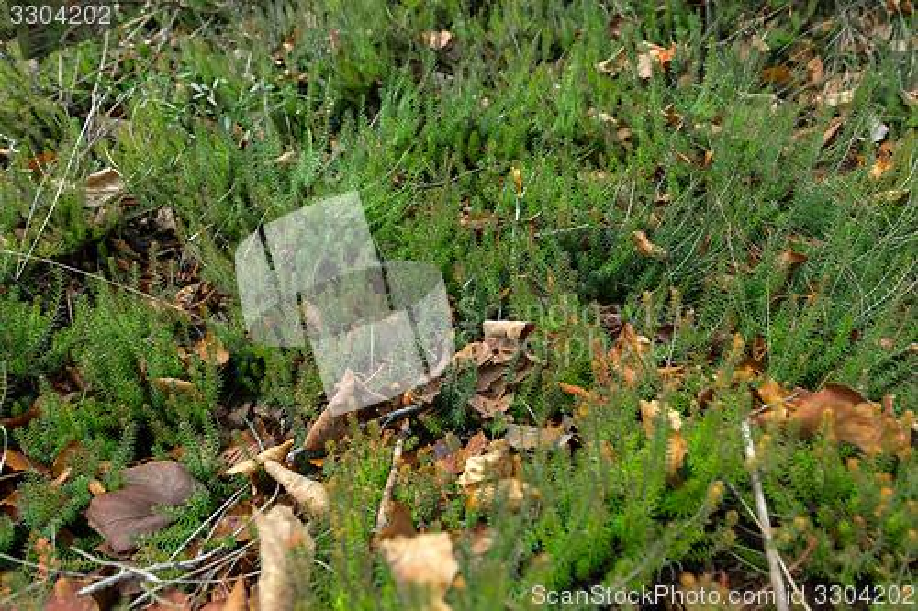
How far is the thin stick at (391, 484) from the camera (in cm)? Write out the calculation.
Opposite edges: (406, 419), (377, 535)
True span ≈ 7.0 cm
Apparent span = √((406 - 377)² + (535 - 419)²) = 120 px
Focal length ≈ 1390 px
Distance = focal length × true span / apparent span = 1390 × 7.0 / 120 = 81.1 cm
